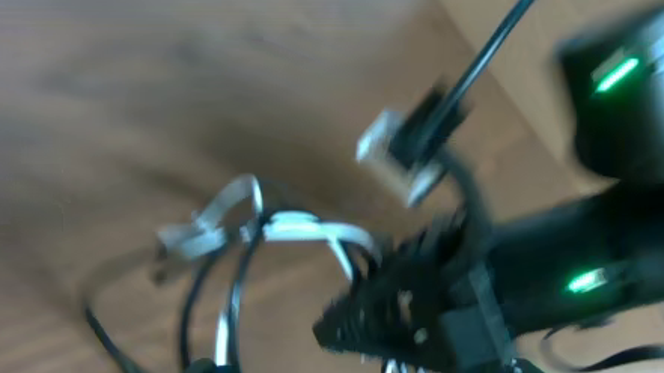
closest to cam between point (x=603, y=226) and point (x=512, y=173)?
point (x=603, y=226)

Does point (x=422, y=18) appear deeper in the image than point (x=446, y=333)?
yes

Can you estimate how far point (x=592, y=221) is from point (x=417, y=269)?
approx. 7.8 cm

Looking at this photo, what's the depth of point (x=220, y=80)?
approx. 51.9 cm

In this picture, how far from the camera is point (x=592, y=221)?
approx. 20.1 cm

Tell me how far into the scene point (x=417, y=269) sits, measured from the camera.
approx. 22.3 cm

